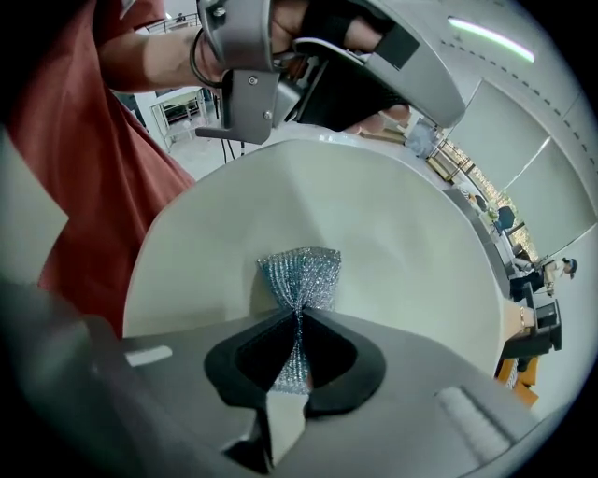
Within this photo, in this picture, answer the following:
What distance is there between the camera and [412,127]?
8.016ft

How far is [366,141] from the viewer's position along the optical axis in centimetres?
230.2
